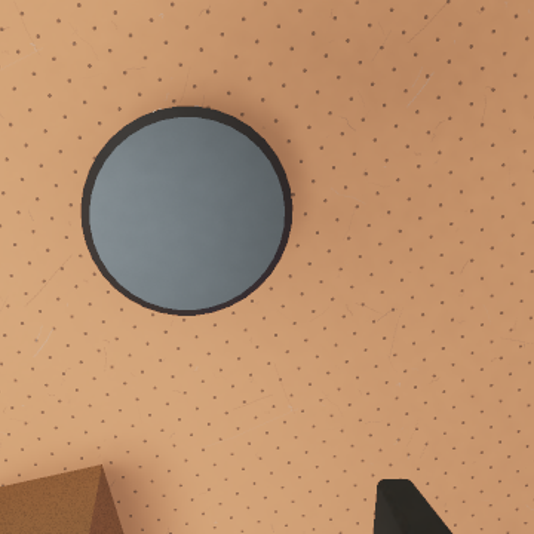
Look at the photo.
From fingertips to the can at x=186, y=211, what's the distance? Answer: 15.2 cm
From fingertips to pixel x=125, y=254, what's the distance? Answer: 14.9 cm
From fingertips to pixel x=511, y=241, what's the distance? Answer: 25.6 cm
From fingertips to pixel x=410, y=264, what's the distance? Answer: 22.7 cm
